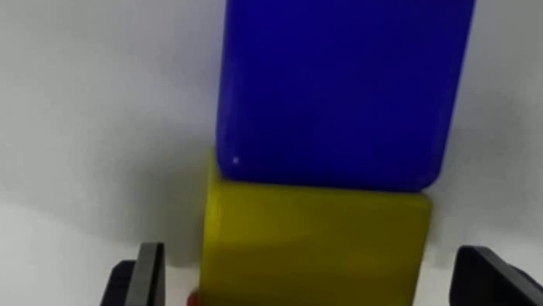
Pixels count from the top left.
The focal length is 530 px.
depth difference (the spot at pixel x=456, y=204 farther than the spot at pixel x=529, y=304) (centimeters): 4.8
front-most of the spot at pixel x=158, y=70, the spot at pixel x=134, y=283: spot at pixel x=134, y=283
the spot at pixel x=538, y=69 depth estimate (centimeters): 16.9
